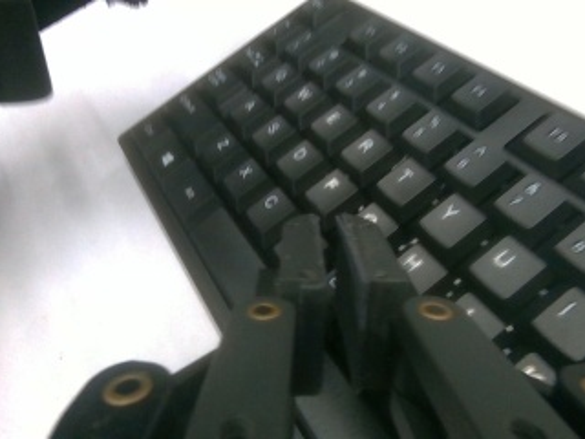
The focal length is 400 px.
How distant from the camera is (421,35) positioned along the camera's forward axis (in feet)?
0.512

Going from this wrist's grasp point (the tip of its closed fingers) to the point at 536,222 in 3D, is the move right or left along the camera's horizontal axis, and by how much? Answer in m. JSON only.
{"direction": "right", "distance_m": 0.056}

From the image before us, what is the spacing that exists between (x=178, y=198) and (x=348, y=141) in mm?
67

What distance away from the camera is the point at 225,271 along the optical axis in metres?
0.129

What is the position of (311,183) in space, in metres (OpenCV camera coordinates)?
(0.007, -0.012, 0.137)

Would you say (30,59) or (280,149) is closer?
(30,59)

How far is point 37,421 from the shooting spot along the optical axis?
14.0cm

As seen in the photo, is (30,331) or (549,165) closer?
(549,165)

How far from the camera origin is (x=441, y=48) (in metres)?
0.149

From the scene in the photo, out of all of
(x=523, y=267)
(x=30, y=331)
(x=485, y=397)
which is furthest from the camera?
(x=30, y=331)

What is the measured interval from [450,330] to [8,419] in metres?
0.161

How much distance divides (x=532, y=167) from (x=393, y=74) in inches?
2.44

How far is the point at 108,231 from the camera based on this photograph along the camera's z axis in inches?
6.98

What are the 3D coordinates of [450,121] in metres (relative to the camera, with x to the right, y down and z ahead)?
(0.053, -0.033, 0.132)

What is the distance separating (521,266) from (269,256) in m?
0.070

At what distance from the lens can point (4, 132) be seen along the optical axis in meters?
0.243

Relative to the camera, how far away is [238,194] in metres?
0.142

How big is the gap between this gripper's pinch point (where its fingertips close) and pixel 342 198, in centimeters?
2.1

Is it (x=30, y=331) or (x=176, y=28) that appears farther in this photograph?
(x=176, y=28)

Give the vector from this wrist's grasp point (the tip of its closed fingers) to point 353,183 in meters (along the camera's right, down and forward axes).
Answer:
(0.012, -0.019, 0.022)

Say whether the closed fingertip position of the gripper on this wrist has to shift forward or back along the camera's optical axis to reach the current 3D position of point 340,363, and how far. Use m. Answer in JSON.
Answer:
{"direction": "back", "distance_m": 0.024}

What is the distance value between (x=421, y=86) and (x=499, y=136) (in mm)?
34

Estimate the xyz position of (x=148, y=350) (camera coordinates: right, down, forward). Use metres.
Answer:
(-0.051, 0.047, 0.142)

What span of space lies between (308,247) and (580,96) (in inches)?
5.22

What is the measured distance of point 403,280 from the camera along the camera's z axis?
7.1 centimetres

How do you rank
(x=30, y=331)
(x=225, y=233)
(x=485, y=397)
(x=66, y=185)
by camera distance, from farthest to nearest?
1. (x=66, y=185)
2. (x=30, y=331)
3. (x=225, y=233)
4. (x=485, y=397)

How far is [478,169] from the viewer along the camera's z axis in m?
0.118
